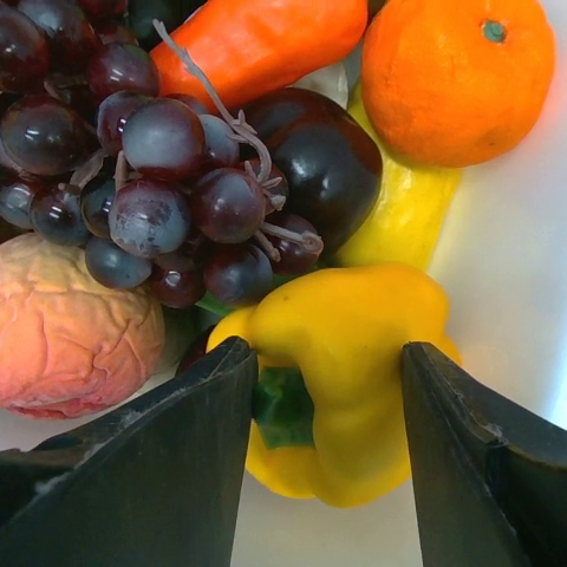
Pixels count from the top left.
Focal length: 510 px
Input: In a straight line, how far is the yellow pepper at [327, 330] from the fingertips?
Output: About 1.7cm
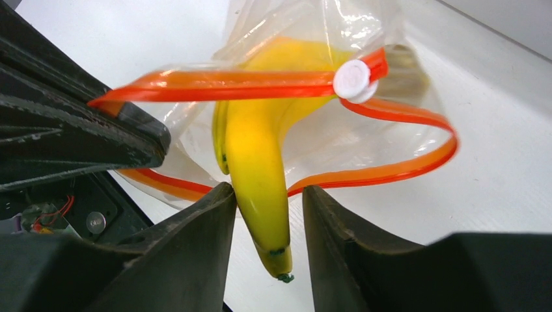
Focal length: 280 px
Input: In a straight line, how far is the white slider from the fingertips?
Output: About 6.8cm
